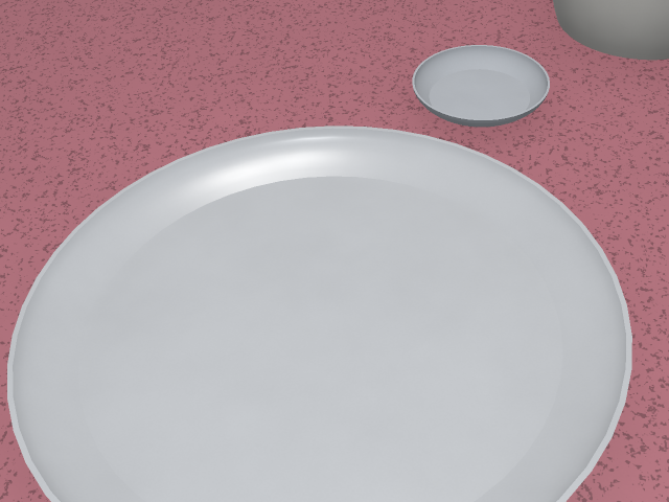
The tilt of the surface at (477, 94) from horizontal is 0°.
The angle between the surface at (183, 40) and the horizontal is 0°.
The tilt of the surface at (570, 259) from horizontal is 28°.
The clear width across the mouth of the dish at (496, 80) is 73 millimetres.
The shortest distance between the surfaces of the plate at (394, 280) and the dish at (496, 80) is 27 millimetres.
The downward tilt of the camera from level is 44°.
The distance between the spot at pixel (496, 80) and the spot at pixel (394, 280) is 172 millimetres.
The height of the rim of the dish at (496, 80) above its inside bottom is 10 millimetres.
